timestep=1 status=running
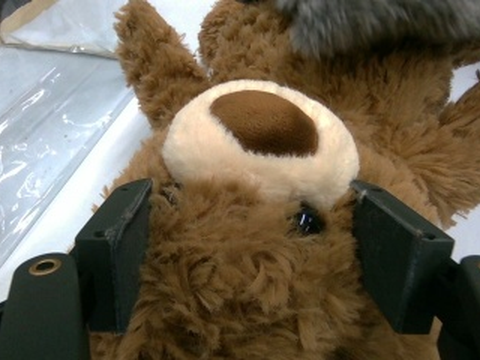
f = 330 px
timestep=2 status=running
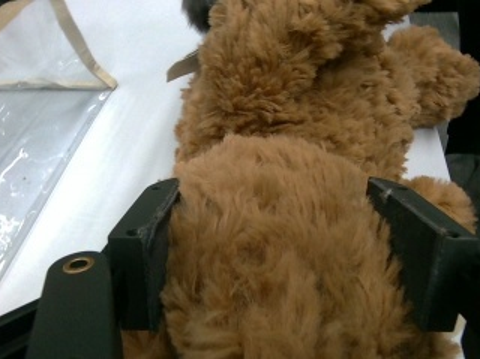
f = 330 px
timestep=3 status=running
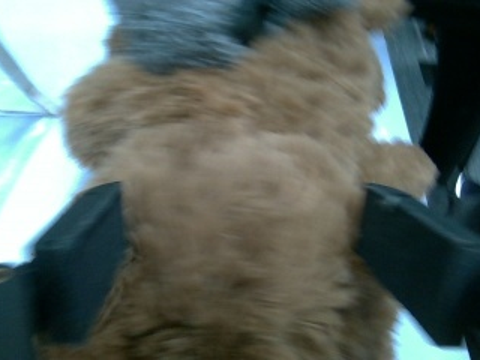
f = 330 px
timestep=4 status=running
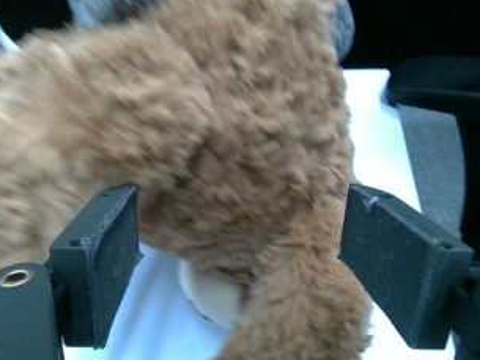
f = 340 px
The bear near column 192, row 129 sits 0.134 m from the camera.
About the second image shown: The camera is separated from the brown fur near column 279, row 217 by 0.089 m.
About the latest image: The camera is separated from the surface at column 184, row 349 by 0.241 m.
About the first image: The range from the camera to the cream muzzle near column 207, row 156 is 0.094 m.
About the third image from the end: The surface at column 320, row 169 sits 0.105 m from the camera.
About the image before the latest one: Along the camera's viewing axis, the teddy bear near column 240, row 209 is 0.092 m out.
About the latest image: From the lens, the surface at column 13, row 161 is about 0.128 m away.
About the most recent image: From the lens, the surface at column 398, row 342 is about 0.234 m away.
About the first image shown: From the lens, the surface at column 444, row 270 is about 0.072 m away.
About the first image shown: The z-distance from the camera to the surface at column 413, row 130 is 0.137 m.
